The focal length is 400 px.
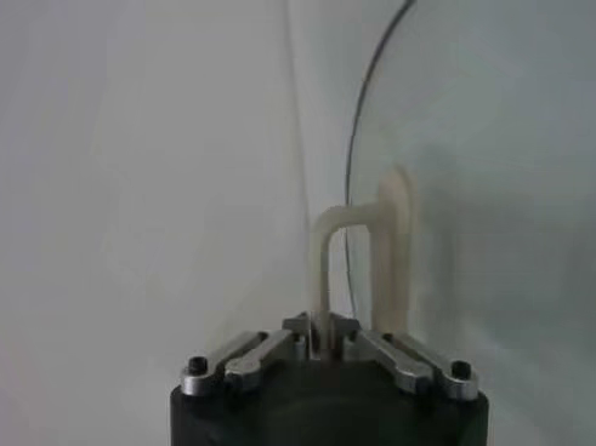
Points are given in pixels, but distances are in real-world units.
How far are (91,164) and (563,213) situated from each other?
0.477 meters

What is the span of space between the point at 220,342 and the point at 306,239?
0.606ft

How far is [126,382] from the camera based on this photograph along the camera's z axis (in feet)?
1.763

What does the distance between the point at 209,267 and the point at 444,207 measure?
37.9cm

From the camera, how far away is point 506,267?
0.530 feet

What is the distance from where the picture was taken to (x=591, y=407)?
0.132m

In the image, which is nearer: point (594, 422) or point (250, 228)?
point (594, 422)

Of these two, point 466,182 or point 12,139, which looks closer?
point 466,182

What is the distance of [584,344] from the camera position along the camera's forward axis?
0.131 m

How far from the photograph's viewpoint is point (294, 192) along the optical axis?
515mm

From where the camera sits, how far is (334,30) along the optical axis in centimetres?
32.1

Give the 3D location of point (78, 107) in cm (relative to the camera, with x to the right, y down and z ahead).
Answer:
(-24.9, -13.1, 45.2)

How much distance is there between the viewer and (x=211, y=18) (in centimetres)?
45.4

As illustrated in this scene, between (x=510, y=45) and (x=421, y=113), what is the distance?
2.68 inches

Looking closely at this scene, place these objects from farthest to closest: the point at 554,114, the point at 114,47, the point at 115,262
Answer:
the point at 115,262
the point at 114,47
the point at 554,114

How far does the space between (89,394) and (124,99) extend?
0.387 meters

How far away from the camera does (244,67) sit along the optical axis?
472 mm

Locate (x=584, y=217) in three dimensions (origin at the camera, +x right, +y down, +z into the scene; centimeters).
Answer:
(9.0, -0.2, 12.4)

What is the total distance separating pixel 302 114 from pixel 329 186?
4.52 inches

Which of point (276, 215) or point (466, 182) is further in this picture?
point (276, 215)

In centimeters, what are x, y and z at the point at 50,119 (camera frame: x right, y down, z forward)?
(-27.9, -11.7, 45.0)

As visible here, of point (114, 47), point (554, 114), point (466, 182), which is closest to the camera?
point (554, 114)

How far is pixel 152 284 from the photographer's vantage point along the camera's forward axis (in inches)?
20.19
